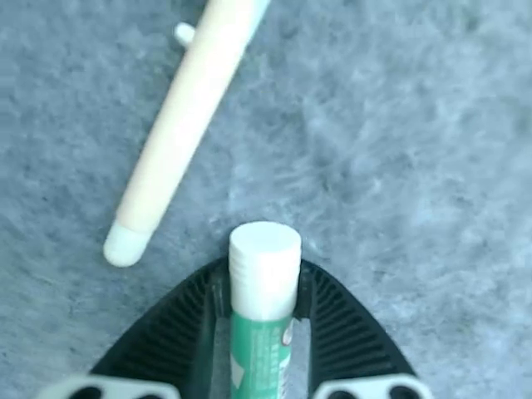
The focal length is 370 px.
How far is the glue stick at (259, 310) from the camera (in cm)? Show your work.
True size ≈ 1.7 cm
Opposite edges: (233, 310), (293, 310)
Size in the image = 293 - 233 = 60 px
Depth = focal length · true size / size in the image = 370 · 1.7 / 60 = 10.5 cm
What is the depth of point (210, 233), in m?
0.116
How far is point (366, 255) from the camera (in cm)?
11.7
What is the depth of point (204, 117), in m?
0.093
